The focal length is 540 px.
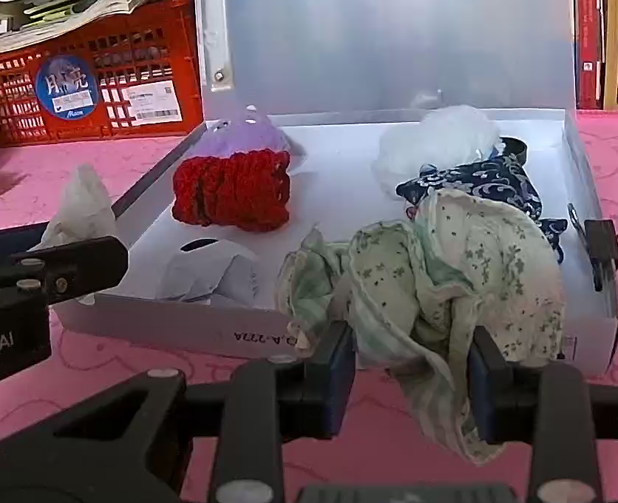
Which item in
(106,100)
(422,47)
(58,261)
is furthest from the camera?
(106,100)

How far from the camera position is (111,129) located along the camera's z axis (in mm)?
580

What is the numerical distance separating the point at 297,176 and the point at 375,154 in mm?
62

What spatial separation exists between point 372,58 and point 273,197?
175 mm

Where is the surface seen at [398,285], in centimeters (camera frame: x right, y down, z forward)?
(2.1, 0.8, 12.9)

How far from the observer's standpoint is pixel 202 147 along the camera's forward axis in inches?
15.72

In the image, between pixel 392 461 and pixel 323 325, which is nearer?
pixel 323 325

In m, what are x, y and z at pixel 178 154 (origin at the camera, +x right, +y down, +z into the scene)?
(-0.106, -0.075, 0.429)

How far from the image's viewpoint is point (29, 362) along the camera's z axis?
0.139m

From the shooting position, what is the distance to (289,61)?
0.451 m

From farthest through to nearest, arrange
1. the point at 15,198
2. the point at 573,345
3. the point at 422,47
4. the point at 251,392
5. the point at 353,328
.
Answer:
the point at 15,198
the point at 422,47
the point at 573,345
the point at 353,328
the point at 251,392

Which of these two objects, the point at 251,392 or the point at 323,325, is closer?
the point at 251,392

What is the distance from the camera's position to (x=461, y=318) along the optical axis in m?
0.123

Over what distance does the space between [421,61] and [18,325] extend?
384mm

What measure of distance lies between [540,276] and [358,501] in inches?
3.89

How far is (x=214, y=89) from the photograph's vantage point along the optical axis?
465 millimetres

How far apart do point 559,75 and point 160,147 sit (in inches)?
14.83

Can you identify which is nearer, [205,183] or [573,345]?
[573,345]

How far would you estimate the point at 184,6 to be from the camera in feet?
1.530

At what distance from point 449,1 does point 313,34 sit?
0.386 ft

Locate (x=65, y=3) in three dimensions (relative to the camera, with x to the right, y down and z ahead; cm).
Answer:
(-25.9, -24.1, 48.3)

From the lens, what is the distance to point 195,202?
1.169 feet

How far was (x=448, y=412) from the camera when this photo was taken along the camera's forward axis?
0.410ft
